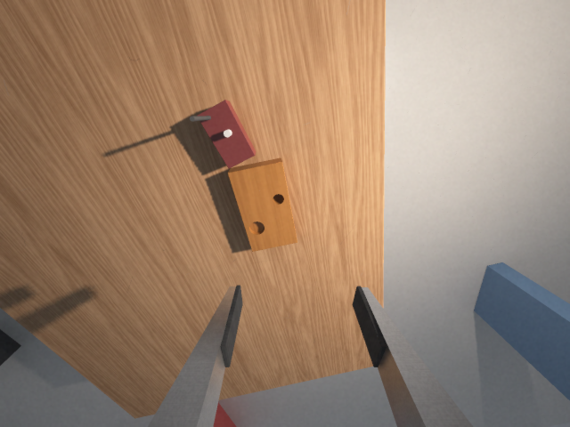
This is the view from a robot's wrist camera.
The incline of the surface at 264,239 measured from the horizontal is 0 deg.
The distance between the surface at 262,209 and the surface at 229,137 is 10.3 cm.
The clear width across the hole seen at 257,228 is 2.2 cm.
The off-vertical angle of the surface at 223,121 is 90 deg.
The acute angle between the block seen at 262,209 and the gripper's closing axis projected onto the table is 79 deg.
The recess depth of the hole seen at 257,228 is 0.8 cm.
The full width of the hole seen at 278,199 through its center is 1.6 cm.
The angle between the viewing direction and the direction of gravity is 26 deg.
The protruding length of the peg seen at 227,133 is 1.3 cm.
